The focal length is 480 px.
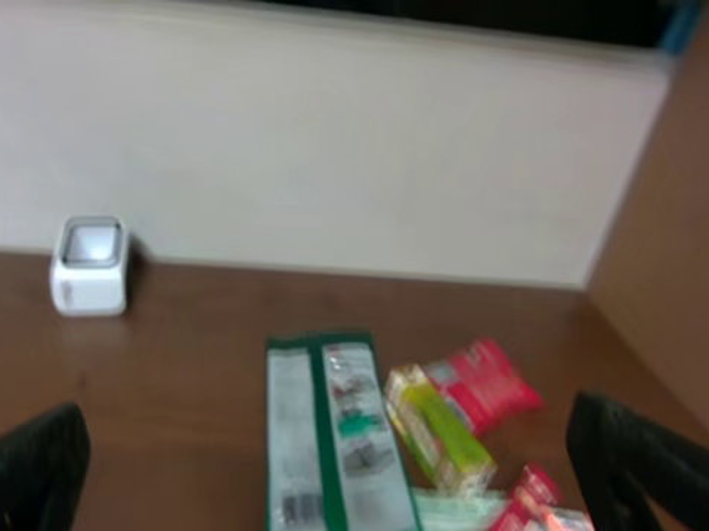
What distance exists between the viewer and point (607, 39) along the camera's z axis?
0.681 metres

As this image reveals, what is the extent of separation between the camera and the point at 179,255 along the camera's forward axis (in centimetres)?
75.4

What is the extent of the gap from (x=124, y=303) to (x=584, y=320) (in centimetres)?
70.6

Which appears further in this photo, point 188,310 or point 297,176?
point 297,176

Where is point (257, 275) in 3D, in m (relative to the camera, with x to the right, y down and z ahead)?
(-0.156, 0.015, 0.761)

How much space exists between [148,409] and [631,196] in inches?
29.91

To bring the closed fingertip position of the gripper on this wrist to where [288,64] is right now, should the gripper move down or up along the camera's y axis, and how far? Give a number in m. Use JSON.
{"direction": "up", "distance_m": 0.299}

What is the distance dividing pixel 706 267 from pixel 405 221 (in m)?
0.398

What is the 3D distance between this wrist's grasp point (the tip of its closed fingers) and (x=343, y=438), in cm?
43.2

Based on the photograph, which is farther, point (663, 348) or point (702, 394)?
point (663, 348)

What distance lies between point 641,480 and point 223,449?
1.541 feet

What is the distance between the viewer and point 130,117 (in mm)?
628

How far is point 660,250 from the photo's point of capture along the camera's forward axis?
71.8cm

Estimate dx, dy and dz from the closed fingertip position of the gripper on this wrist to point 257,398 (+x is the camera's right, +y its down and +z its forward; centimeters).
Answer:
(-10.5, 12.0, 45.1)

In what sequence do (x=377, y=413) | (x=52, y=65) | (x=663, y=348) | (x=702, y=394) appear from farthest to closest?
(x=663, y=348), (x=702, y=394), (x=52, y=65), (x=377, y=413)

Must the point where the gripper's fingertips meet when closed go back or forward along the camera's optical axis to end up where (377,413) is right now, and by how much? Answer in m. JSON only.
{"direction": "forward", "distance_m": 0.431}

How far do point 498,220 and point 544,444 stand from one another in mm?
362

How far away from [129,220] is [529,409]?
619 mm

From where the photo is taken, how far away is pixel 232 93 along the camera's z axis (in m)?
0.630

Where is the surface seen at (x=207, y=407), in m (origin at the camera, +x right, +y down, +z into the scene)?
(-0.164, 0.159, 0.523)

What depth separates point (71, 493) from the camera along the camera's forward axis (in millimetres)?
84

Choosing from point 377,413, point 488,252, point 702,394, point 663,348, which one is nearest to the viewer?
point 377,413

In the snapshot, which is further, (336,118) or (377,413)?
(336,118)

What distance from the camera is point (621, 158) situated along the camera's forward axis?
762 millimetres

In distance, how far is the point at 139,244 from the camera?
2.404 feet

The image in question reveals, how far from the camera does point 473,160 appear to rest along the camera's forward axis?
28.74 inches

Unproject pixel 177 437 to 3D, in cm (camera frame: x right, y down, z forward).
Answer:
(-18.4, 17.9, 48.5)
